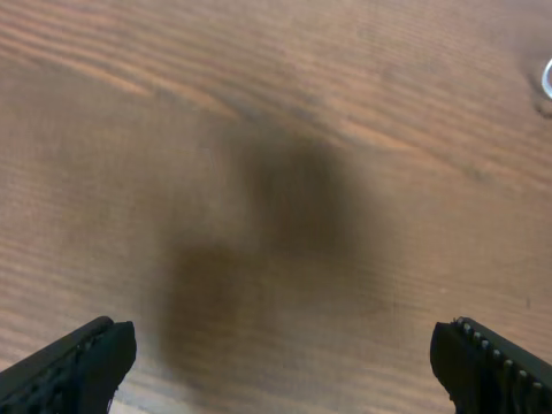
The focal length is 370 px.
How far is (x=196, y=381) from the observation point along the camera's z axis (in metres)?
0.193

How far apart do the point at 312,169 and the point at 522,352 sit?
0.182 metres

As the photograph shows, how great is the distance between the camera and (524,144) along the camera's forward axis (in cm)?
27.8

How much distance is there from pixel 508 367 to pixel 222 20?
0.282m

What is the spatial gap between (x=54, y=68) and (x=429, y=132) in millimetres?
259

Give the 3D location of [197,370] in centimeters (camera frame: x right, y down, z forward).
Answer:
(-4.1, 8.5, 19.5)

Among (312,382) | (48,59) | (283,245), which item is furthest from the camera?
(48,59)

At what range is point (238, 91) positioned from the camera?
0.846 ft

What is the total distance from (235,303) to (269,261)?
3.1 cm

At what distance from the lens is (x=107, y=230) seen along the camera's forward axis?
213 millimetres

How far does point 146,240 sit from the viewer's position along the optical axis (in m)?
0.214

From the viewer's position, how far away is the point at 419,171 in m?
0.256

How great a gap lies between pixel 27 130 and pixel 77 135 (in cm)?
2.9

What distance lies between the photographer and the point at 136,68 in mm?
253

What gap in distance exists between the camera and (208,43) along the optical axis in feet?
0.882

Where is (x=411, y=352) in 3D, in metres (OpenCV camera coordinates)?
(0.078, 0.084, 0.212)

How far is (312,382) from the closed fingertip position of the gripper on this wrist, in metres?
0.123

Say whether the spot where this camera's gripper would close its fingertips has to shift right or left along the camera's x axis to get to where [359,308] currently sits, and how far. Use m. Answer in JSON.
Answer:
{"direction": "right", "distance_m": 0.047}

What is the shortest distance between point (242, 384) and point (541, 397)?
16.0 centimetres

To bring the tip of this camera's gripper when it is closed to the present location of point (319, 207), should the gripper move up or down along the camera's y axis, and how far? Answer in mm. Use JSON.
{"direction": "up", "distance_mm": 33}

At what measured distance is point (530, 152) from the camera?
27.6 cm

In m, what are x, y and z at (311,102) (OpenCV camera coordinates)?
(0.025, -0.073, 0.263)

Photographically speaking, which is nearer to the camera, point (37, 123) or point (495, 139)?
point (37, 123)

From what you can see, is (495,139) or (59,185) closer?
(59,185)

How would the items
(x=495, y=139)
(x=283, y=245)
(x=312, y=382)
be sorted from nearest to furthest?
(x=312, y=382) → (x=283, y=245) → (x=495, y=139)

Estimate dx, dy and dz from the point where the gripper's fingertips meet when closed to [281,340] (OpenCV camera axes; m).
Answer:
(0.001, 0.040, 0.110)
